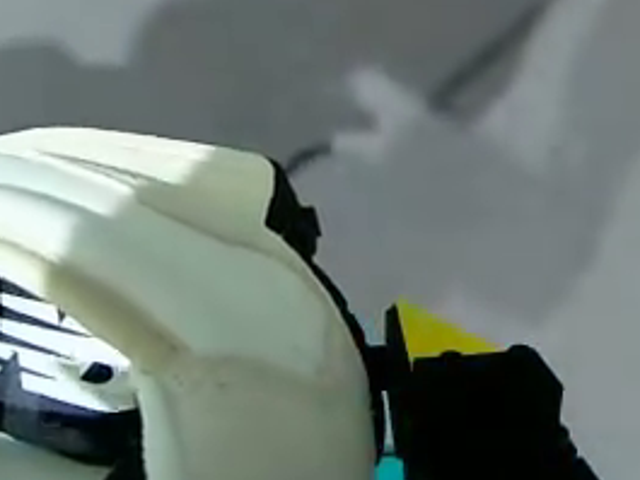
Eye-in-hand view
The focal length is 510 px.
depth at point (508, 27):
33.5 centimetres.
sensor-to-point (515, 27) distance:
33.6 centimetres.
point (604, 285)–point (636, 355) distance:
10.3 centimetres.
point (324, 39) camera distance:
32.6 centimetres.
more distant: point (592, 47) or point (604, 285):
Point (604, 285).
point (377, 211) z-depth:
36.1 centimetres.
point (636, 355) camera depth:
43.1 centimetres.
